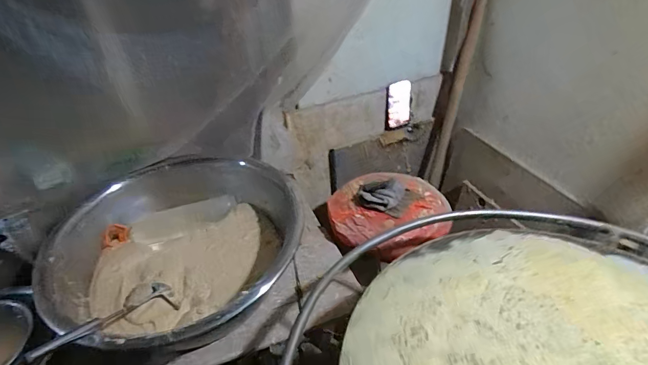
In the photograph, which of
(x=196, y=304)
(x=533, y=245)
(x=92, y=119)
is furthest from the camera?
(x=92, y=119)

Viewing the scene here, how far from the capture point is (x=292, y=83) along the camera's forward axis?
1090 millimetres

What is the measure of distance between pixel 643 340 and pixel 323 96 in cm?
90.9

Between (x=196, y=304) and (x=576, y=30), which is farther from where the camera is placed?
(x=576, y=30)

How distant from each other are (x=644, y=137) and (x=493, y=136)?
397 millimetres

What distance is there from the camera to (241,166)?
3.488 ft

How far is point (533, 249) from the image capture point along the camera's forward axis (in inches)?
28.26

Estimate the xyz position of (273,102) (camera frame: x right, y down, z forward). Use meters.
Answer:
(-0.153, -0.234, 1.083)

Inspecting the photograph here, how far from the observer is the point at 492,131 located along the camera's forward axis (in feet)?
4.08

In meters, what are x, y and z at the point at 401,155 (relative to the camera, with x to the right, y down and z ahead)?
(0.273, -0.096, 1.359)

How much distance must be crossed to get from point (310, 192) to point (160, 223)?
534 mm

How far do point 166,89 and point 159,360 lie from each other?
26.26 inches

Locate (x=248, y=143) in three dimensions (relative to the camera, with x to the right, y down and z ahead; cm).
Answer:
(-22.8, -11.6, 109.2)

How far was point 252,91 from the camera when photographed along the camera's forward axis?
1034 millimetres

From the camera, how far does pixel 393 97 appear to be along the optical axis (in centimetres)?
124.3

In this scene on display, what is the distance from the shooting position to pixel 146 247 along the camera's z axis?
3.203 feet

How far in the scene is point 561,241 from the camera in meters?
0.74

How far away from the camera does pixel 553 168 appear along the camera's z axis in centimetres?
108.6

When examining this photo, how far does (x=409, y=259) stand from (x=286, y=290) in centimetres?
33.9

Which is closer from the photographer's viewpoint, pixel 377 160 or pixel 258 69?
pixel 258 69

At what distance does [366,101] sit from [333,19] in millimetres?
296

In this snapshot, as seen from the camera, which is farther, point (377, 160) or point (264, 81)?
point (377, 160)

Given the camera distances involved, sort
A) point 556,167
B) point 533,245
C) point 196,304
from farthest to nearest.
point 556,167, point 196,304, point 533,245
